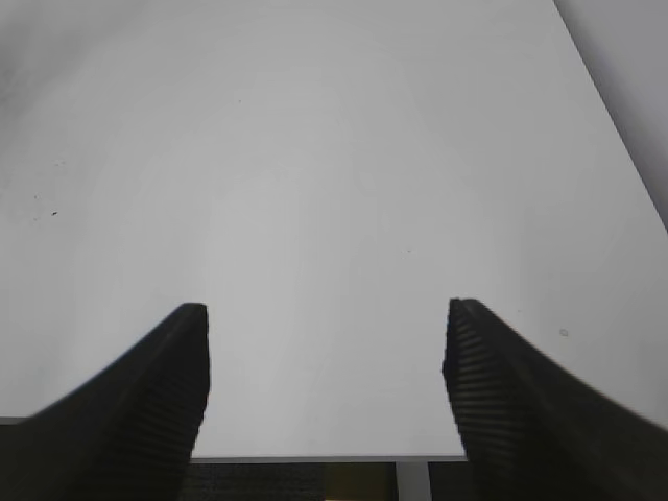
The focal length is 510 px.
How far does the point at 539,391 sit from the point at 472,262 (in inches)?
13.26

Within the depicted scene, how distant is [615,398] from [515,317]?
0.265ft

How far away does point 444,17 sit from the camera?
0.610 meters

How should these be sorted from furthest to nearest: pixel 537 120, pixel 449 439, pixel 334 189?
1. pixel 537 120
2. pixel 334 189
3. pixel 449 439

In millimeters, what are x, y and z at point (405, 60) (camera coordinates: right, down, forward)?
(75, -187, 559)

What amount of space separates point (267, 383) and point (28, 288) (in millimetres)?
193

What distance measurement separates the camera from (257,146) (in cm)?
47.5

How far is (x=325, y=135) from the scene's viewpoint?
1.599ft

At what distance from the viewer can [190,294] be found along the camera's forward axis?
1.253 ft

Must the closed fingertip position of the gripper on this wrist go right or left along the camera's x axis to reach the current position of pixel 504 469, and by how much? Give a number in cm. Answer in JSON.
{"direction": "right", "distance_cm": 3.0}

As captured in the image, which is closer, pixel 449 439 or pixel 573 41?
pixel 449 439

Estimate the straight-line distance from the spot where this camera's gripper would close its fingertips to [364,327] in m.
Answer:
0.256

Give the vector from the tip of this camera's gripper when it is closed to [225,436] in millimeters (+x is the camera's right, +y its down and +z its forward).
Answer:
(-69, 104, 204)

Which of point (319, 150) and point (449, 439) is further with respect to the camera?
point (319, 150)

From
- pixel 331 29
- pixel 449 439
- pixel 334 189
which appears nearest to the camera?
pixel 449 439

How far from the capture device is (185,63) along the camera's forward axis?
0.541 meters

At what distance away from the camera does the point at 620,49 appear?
21.38 inches

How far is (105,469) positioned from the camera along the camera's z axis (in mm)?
68

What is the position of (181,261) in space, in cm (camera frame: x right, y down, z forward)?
(-12.1, 2.3, 39.9)

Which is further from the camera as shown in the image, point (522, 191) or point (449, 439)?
point (522, 191)

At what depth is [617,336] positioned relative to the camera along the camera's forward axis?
14.77 inches

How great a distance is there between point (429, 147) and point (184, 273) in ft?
0.817

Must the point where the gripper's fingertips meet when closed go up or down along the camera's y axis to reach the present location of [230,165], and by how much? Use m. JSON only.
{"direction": "up", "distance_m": 0.085}

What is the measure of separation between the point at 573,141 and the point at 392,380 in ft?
0.993

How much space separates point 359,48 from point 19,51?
360 millimetres

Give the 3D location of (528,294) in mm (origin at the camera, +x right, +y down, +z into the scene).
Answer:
(147, 48, 393)

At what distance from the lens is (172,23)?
582 mm
